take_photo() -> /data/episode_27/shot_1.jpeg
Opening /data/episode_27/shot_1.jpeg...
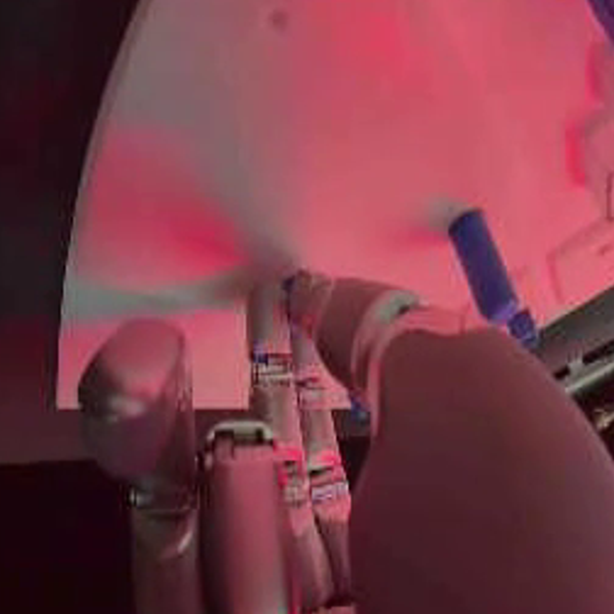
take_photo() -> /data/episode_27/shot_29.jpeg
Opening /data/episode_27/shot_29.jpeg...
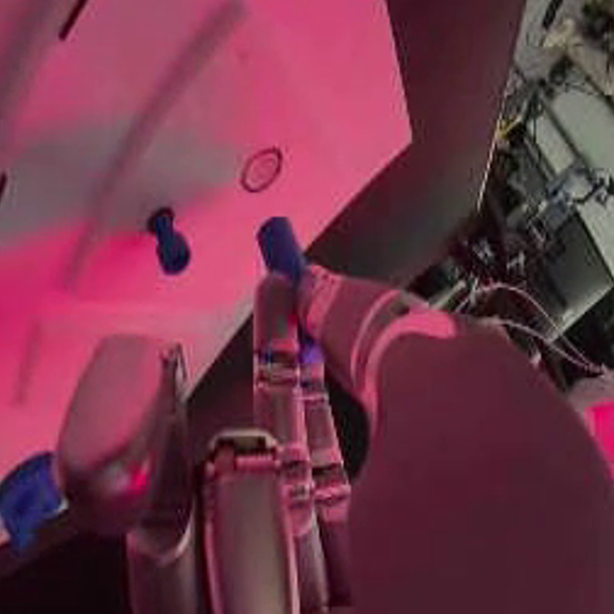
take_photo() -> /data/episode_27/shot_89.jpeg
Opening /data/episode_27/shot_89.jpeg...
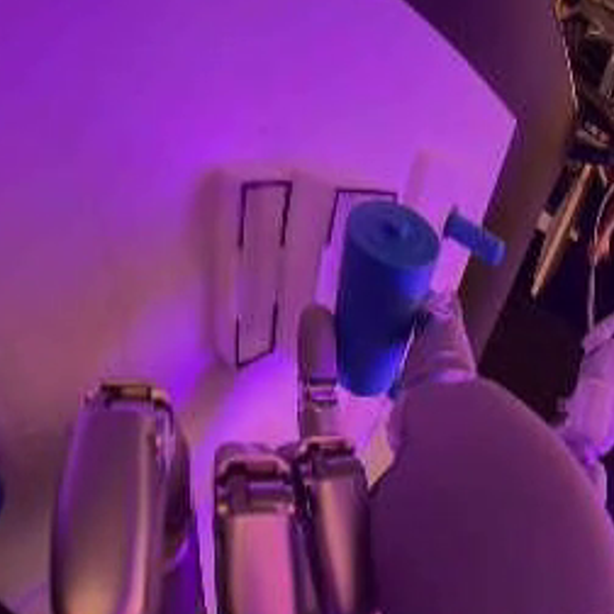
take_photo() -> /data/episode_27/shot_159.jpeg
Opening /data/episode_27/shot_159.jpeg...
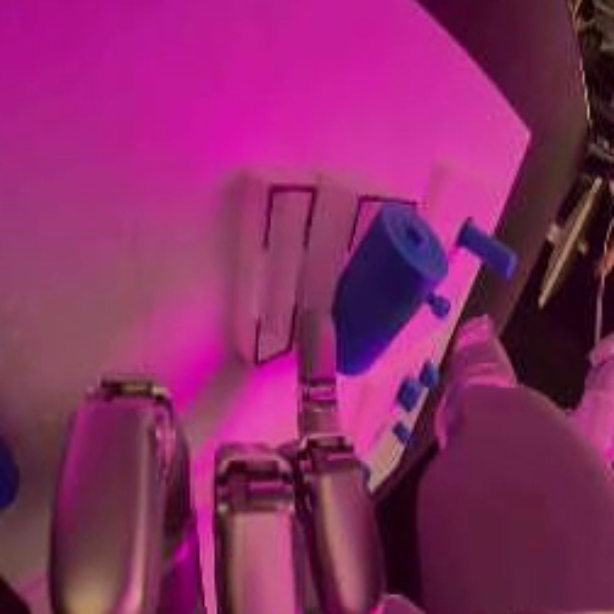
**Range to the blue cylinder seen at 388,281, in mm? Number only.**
117

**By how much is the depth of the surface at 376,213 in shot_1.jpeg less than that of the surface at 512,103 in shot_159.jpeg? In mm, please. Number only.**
79

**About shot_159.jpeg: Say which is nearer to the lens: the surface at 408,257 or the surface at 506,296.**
surface at 408,257

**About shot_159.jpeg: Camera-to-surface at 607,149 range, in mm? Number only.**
441

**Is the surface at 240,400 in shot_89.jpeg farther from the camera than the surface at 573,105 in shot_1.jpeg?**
yes

